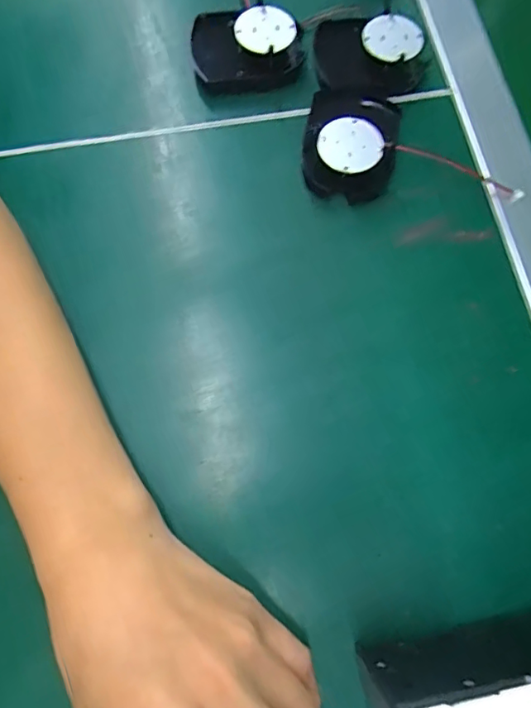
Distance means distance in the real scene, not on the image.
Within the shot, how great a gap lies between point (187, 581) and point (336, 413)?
116 mm

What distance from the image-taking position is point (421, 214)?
1.048 feet

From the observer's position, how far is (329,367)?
0.287m

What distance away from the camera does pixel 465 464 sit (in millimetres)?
274

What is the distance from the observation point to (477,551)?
25.8cm

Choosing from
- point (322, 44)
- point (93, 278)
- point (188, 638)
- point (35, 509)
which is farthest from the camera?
point (322, 44)

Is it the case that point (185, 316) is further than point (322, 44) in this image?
No

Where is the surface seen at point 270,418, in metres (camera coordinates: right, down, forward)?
(0.003, 0.036, 0.282)

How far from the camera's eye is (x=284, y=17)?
0.332 m

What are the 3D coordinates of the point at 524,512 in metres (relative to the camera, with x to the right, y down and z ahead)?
(0.139, 0.085, 0.270)

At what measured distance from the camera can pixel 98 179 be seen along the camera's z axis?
329mm

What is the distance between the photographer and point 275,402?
284 mm

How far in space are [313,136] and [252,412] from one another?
17.5 cm

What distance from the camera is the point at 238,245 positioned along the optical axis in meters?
0.311

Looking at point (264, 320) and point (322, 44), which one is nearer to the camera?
point (264, 320)

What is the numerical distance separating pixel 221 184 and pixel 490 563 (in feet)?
0.869

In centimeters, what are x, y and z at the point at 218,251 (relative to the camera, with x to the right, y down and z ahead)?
(-2.9, -6.4, 31.2)

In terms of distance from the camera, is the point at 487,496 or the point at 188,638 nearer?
the point at 188,638

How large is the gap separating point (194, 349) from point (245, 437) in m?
0.059

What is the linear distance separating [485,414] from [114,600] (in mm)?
213

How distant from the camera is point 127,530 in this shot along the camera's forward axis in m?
0.222

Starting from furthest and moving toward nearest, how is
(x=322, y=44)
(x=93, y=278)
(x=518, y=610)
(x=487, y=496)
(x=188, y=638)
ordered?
(x=322, y=44) > (x=93, y=278) > (x=487, y=496) > (x=518, y=610) > (x=188, y=638)

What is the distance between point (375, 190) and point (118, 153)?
0.169 metres
